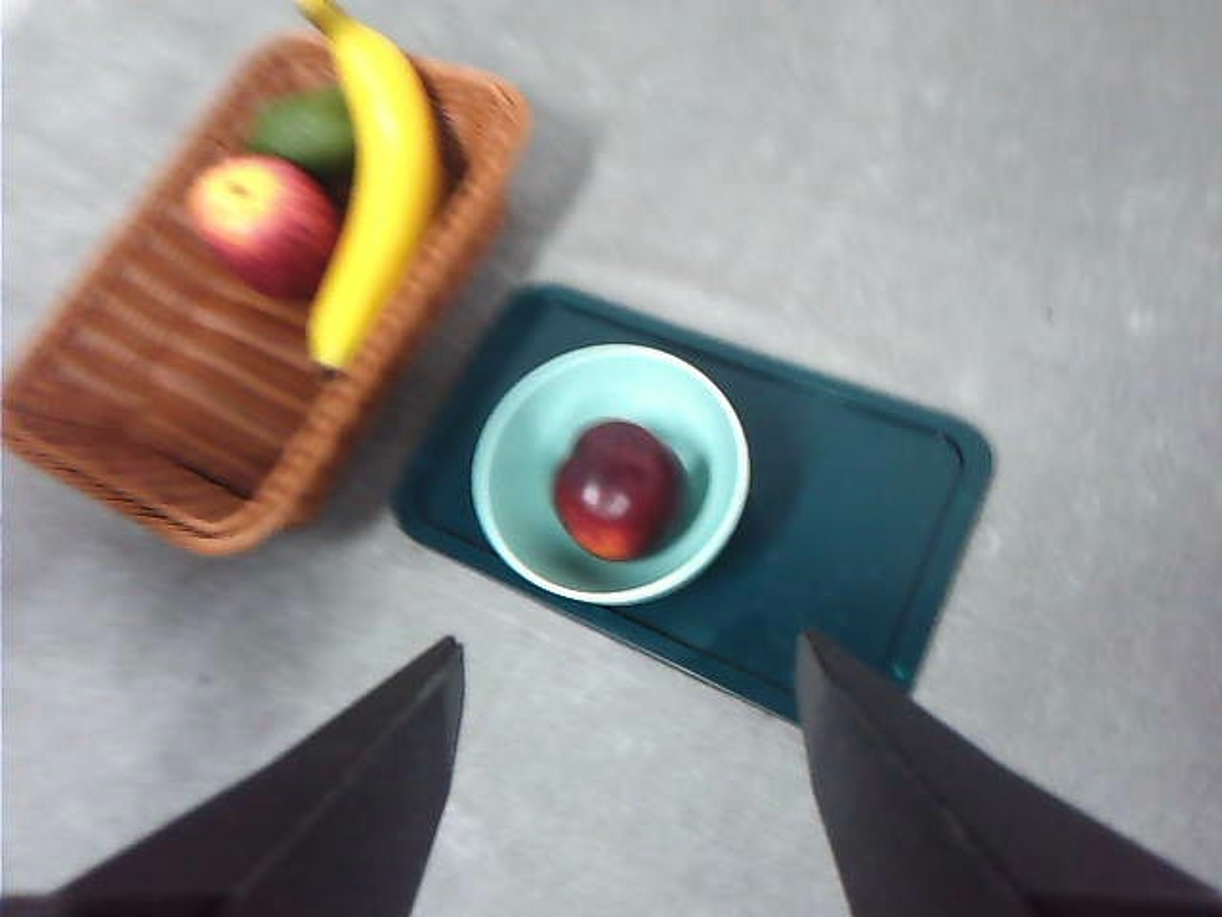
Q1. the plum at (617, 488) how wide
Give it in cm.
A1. about 5.3 cm

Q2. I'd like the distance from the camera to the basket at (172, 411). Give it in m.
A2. about 0.489 m

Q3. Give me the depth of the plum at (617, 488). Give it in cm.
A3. about 37.1 cm

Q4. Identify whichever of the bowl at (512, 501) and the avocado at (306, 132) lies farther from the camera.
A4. the avocado

